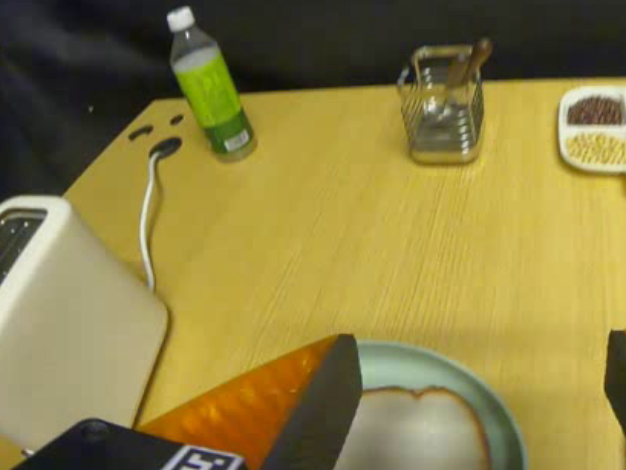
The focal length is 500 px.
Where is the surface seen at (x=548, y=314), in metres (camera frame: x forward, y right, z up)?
(0.343, 0.169, -0.074)

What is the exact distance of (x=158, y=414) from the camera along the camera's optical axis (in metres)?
0.387

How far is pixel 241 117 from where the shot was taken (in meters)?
0.624

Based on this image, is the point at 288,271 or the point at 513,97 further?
the point at 513,97

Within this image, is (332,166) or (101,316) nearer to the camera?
(101,316)

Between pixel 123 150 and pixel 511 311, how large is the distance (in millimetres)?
677

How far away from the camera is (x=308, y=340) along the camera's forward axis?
40.1 cm

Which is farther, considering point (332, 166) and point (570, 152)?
point (332, 166)

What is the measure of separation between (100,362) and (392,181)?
0.350 m

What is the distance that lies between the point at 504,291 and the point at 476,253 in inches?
2.06

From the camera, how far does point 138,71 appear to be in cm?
86.2

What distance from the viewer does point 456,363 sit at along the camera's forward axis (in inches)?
12.33

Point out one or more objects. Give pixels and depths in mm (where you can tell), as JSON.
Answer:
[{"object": "counter", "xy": [534, 250], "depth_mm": 389}, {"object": "toaster", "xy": [37, 317]}, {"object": "bread slice", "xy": [412, 453], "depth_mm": 283}]

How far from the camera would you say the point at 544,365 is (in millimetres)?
315

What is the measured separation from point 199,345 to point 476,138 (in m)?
0.365

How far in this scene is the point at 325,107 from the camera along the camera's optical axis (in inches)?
27.07

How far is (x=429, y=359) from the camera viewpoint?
326 mm

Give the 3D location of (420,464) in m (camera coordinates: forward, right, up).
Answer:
(0.278, 0.051, -0.164)
